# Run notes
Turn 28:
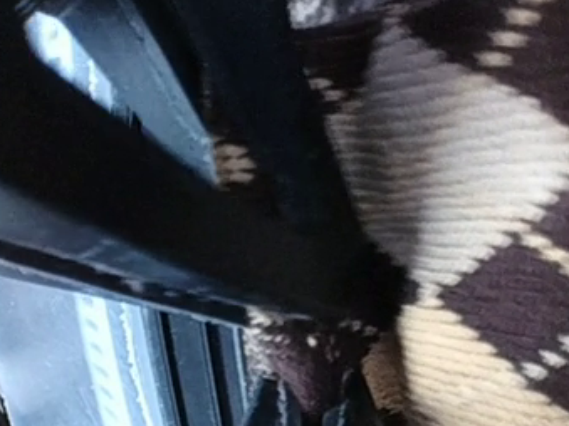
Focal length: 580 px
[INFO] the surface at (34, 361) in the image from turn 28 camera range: 35.2 cm.
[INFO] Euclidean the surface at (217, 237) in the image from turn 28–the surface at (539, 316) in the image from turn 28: 4.0 cm.
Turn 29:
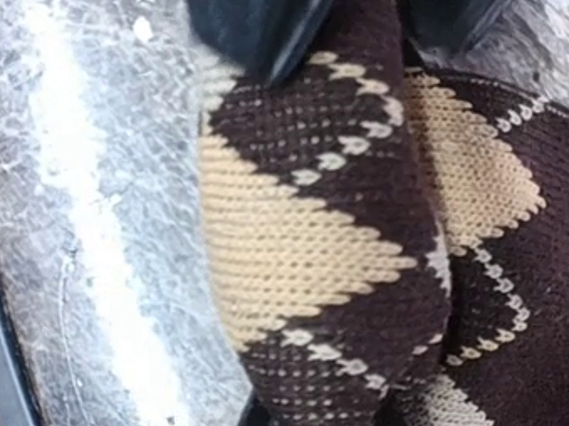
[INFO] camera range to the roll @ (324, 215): 6.6 cm.
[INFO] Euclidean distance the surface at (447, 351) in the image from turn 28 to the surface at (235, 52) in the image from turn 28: 5.0 cm.
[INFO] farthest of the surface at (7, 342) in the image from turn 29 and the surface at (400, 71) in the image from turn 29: The surface at (7, 342) in the image from turn 29.
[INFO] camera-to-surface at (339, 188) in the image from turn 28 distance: 8.1 cm.
